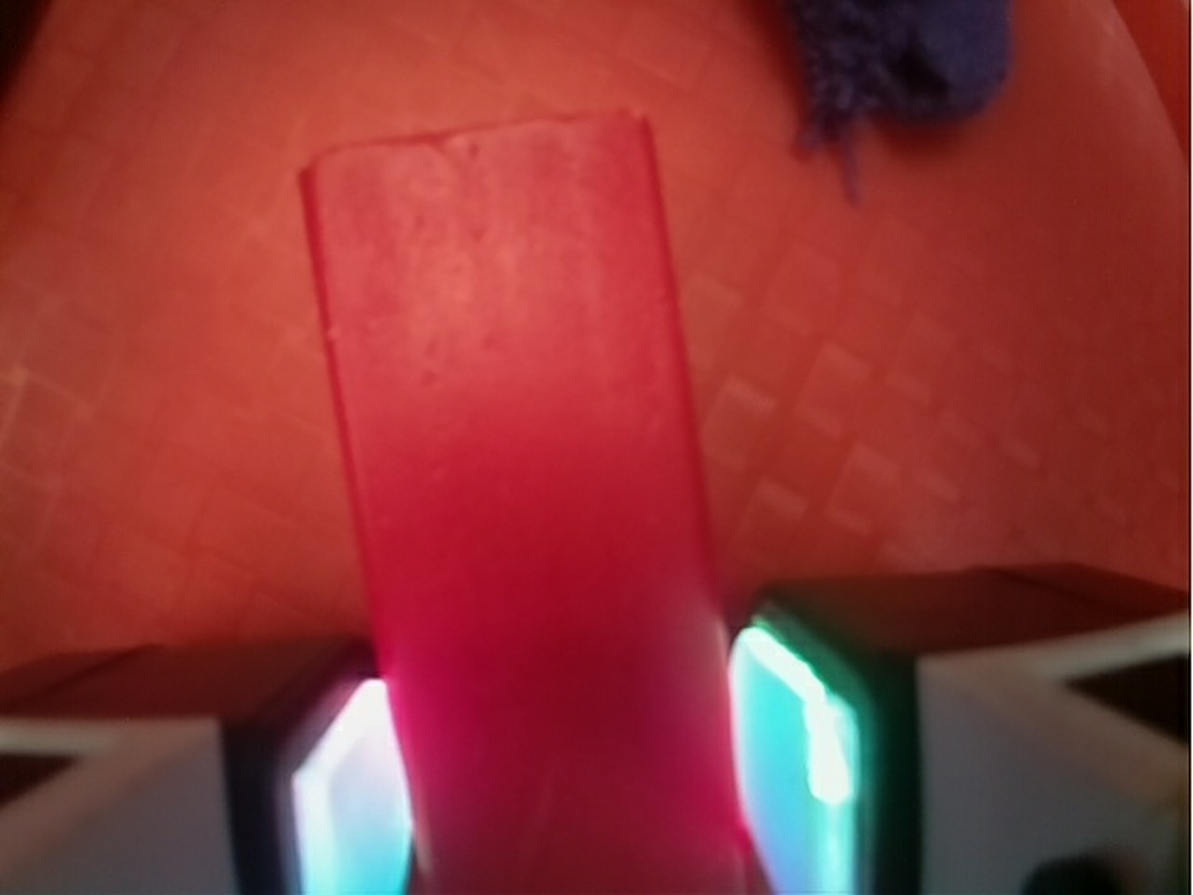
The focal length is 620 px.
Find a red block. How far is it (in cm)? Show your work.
Location: (494, 269)
Opposite edges: (364, 545), (702, 496)
Apparent span = sqrt((702 - 364)^2 + (545 - 496)^2) = 342 px
Actual span: about 2.7 cm
Depth = focal length * actual span / apparent span = 620 * 2.7 / 342 = 4.9 cm
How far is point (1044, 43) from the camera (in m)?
0.070
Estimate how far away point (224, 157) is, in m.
0.060
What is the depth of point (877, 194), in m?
0.067
